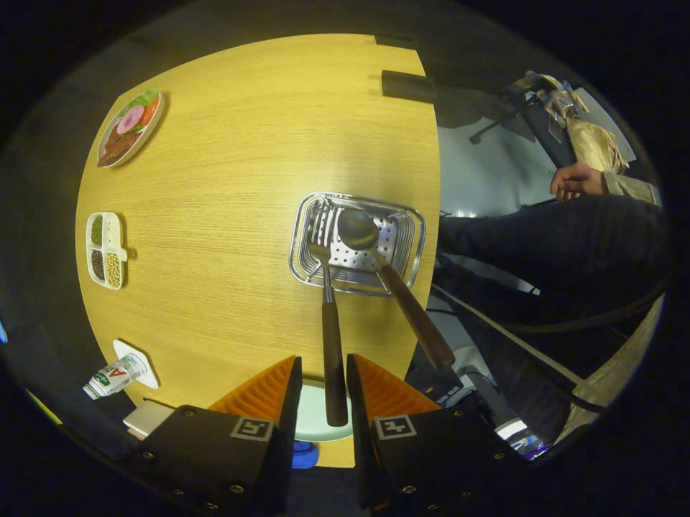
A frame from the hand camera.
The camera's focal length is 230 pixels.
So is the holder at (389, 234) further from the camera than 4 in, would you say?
yes

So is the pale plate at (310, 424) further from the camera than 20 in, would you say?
no

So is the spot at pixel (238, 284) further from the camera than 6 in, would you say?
yes

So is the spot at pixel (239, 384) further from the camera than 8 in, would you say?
yes

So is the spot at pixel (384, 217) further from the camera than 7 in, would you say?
yes

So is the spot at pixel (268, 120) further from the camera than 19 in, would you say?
no

